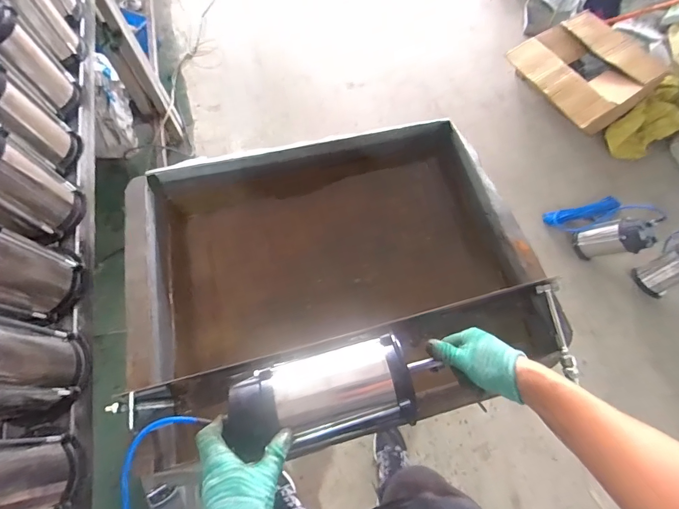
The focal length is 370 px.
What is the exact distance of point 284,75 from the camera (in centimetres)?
186.6

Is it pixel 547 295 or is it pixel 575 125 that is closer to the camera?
pixel 547 295

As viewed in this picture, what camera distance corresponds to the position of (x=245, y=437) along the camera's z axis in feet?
1.636

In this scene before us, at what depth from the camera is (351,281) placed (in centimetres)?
88.6

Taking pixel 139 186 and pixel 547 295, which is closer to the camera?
pixel 547 295

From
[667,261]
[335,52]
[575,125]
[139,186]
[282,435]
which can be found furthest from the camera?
[335,52]

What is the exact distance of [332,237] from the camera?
89.1 cm

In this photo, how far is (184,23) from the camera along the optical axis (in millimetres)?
1949

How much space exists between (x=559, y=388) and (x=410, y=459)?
942 millimetres

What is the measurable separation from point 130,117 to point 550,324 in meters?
1.635

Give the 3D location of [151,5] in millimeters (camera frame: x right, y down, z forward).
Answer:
(-893, -1189, 1695)

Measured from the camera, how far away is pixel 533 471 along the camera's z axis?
3.790 feet

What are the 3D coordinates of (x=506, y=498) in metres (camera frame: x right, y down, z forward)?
(0.523, 0.755, 1.194)

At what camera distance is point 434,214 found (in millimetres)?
909

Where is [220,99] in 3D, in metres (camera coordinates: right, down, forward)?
(-0.595, -0.785, 1.820)

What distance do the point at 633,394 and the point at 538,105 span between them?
1306 mm

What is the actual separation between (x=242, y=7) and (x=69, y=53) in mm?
1514

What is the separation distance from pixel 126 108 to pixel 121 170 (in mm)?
267

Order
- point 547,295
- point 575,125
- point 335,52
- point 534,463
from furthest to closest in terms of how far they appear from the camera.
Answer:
point 335,52, point 575,125, point 534,463, point 547,295

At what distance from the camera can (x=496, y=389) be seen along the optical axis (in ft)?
1.617

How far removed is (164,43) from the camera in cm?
188.2

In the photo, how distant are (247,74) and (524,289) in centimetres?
177.7
